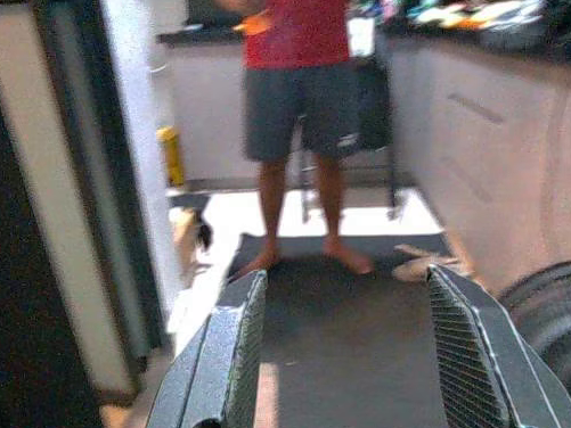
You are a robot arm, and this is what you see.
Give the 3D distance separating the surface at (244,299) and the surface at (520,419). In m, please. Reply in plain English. A string stretched from the surface at (244,299) to the surface at (520,419) would measure 0.050 m.
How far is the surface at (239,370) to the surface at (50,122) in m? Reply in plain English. The surface at (239,370) and the surface at (50,122) are 0.947 m apart.
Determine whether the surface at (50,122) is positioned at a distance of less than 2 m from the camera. Yes.
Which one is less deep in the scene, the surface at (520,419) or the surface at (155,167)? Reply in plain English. Between the surface at (520,419) and the surface at (155,167), the one more in the foreground is the surface at (520,419).
